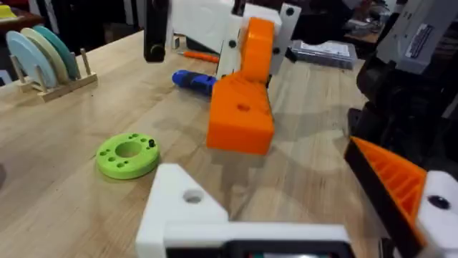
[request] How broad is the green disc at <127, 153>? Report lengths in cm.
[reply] 8.8 cm
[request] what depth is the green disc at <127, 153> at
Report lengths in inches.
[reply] 15.9 in
